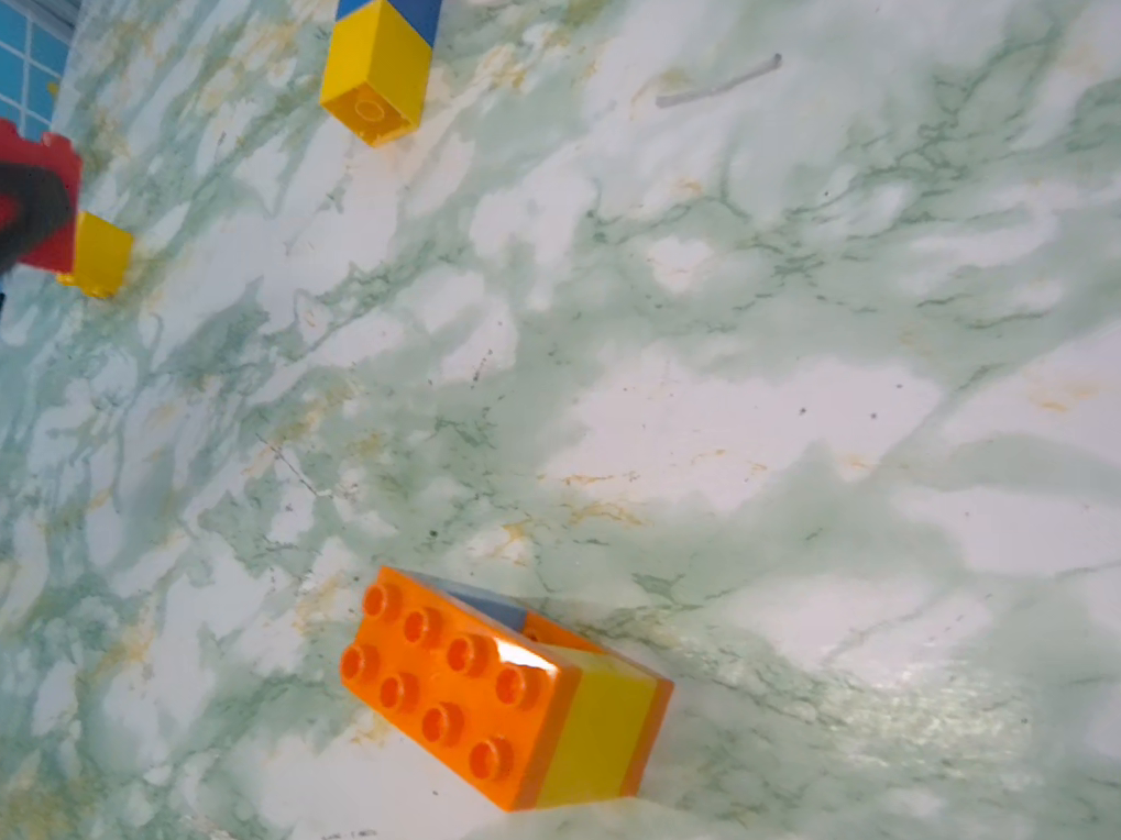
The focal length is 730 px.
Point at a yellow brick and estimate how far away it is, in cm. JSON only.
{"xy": [373, 90], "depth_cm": 30.7}
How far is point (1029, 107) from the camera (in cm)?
18.0
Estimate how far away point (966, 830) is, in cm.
15.5
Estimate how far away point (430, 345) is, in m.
0.282
